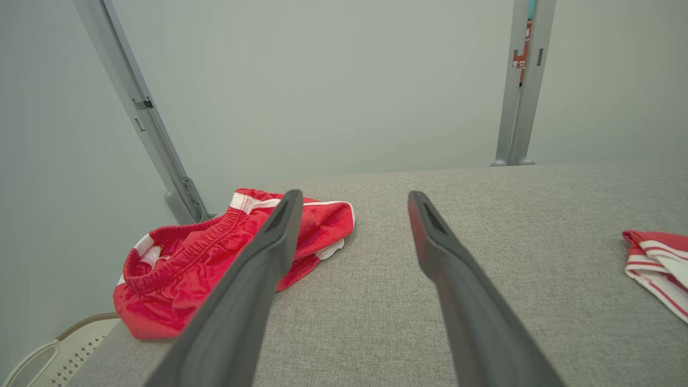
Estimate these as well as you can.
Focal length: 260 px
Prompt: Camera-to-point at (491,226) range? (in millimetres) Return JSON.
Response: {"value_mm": 275}

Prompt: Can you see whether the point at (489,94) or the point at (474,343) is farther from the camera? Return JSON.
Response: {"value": "point at (489,94)"}

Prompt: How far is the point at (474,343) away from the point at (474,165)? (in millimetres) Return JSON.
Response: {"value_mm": 717}

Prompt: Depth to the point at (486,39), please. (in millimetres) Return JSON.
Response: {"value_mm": 552}

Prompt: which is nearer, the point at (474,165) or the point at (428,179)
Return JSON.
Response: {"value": "point at (428,179)"}

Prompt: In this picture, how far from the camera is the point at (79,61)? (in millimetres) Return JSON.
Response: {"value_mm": 535}

